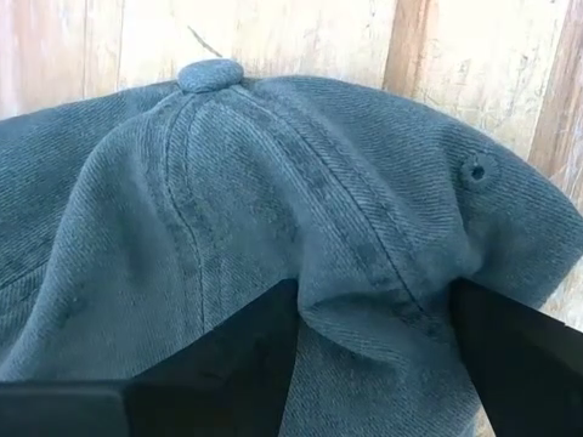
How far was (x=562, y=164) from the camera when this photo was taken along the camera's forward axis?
0.104m

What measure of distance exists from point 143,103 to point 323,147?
0.185 ft

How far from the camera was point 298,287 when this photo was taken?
10.3 cm

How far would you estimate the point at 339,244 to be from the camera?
94 mm

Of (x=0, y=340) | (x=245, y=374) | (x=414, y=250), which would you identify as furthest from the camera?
(x=0, y=340)

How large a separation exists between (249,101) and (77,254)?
6.1 cm

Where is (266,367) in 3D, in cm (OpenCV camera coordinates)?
(-0.5, 2.9, 7.6)

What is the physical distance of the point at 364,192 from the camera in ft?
0.305

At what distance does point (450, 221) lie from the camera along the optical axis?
0.304ft

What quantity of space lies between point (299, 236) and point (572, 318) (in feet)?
0.288

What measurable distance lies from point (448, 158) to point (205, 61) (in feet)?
0.232

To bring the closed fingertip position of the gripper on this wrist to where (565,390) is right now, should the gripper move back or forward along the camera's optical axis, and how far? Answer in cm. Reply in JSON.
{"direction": "back", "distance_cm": 5.2}

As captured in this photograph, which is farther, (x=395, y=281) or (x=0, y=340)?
(x=0, y=340)

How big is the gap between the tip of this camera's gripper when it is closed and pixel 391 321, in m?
0.011

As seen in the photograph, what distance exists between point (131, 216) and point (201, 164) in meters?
0.025

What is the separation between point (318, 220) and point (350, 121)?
2.7 cm

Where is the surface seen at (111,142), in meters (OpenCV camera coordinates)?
(-0.047, -0.020, 0.108)

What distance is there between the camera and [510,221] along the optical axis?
94 millimetres

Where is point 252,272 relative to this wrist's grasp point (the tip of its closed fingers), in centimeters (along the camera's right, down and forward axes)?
(-3.2, -0.5, 0.2)

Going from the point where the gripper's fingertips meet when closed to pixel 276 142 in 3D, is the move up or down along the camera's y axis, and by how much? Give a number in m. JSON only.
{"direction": "up", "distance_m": 0.039}

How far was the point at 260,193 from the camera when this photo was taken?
0.336 feet

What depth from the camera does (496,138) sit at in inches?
4.21

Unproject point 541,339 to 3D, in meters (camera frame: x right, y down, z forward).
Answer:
(0.043, 0.021, 0.064)

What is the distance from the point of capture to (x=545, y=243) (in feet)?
0.306

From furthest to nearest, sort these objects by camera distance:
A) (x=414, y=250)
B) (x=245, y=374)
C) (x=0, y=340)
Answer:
(x=0, y=340), (x=414, y=250), (x=245, y=374)

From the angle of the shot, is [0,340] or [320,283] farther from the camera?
[0,340]
